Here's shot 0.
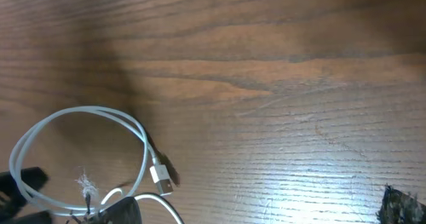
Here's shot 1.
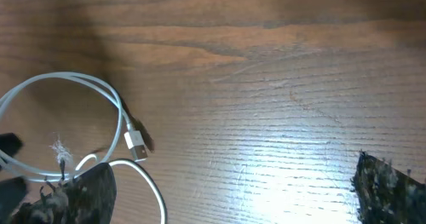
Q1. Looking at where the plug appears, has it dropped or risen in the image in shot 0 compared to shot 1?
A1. dropped

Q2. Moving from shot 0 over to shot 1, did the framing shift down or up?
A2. down

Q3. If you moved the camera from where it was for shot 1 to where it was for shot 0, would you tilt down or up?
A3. up

